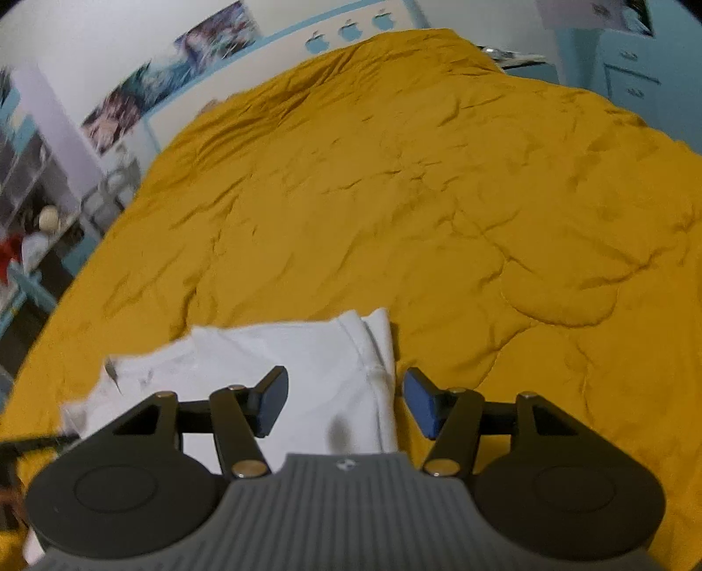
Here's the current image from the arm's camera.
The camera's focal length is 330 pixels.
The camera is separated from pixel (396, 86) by 97.7 cm.
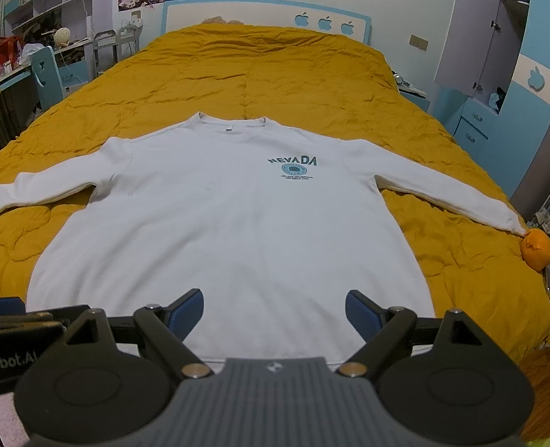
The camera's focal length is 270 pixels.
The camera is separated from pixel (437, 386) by 4.5 cm.
